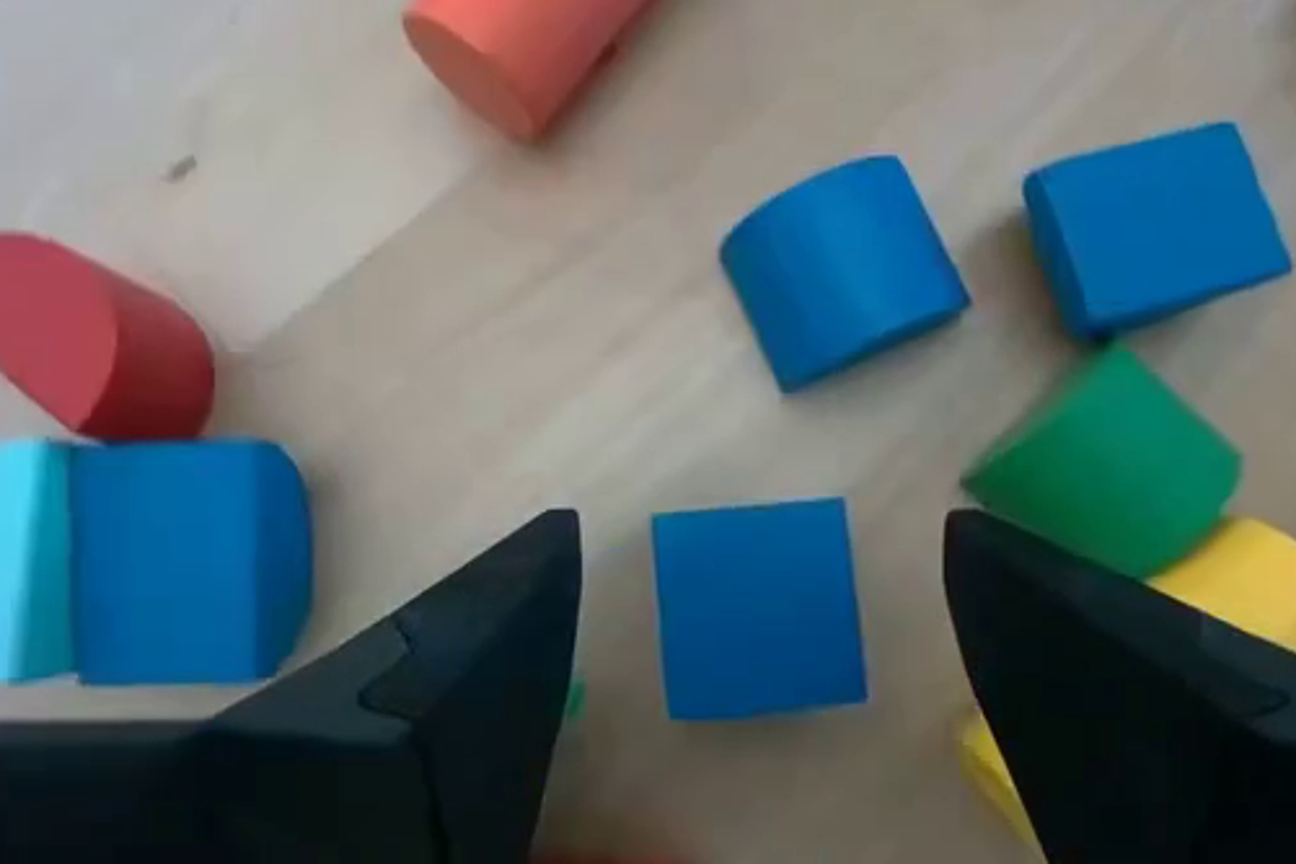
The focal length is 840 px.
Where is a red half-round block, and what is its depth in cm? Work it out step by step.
Pixel: (63, 334)
Endpoints: (29, 395), (97, 264)
Size in pixels = √((97 − 29)² + (395 − 264)²) = 148 px
Real size ≈ 2.2 cm
Distance from the camera = focal length × real size ÷ size in pixels = 840 × 2.2 ÷ 148 = 12.5 cm
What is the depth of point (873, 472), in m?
0.157
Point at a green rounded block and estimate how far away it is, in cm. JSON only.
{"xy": [1111, 456], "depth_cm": 13.8}
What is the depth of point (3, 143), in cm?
16.1
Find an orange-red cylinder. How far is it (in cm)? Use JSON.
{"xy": [541, 24], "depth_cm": 14.2}
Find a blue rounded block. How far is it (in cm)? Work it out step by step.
Pixel: (847, 265)
Endpoints: (742, 312), (933, 225)
Size in pixels = √((933 − 742)² + (312 − 225)²) = 210 px
Real size ≈ 3.6 cm
Distance from the camera = focal length × real size ÷ size in pixels = 840 × 3.6 ÷ 210 = 14.4 cm
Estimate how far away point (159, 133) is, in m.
0.162
